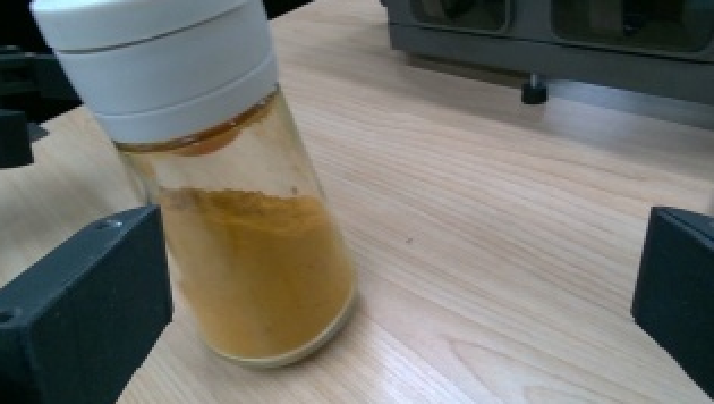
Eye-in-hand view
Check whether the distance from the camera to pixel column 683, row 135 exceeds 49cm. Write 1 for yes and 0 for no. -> 0
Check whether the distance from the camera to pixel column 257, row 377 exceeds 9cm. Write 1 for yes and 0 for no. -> 1
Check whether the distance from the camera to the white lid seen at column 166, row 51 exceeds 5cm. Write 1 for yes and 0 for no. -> 1
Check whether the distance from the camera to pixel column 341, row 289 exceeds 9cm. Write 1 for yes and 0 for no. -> 1
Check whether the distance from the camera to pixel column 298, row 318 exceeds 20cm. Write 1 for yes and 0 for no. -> 0
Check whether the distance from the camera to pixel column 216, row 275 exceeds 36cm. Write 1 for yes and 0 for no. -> 0
